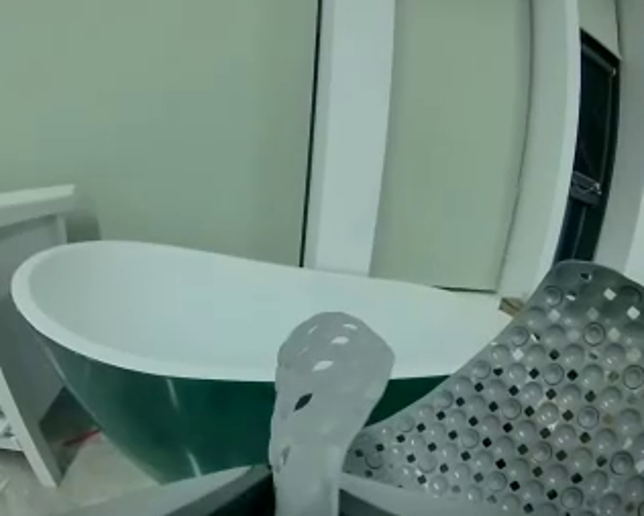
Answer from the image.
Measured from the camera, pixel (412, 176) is 128 cm away.
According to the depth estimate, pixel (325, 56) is 101 cm from the camera.
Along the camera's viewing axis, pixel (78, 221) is 100 cm out.
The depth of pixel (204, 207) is 113 cm.
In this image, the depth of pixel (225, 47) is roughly 102 cm.
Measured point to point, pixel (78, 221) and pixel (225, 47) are 86 cm apart.
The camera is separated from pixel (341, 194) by 109 cm.
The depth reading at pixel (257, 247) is 121 cm.
